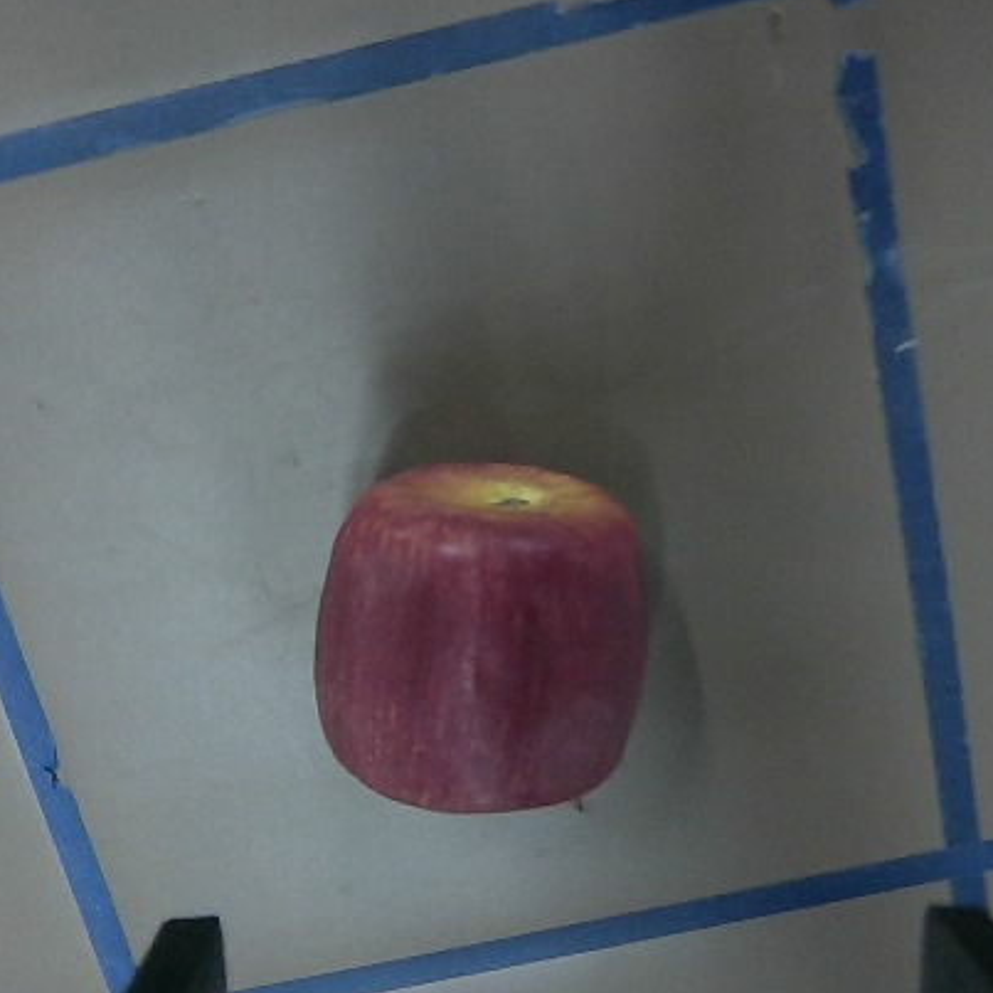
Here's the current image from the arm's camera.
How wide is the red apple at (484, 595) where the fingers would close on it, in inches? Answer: 2.8 inches.
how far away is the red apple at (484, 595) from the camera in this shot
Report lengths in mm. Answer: 226 millimeters.
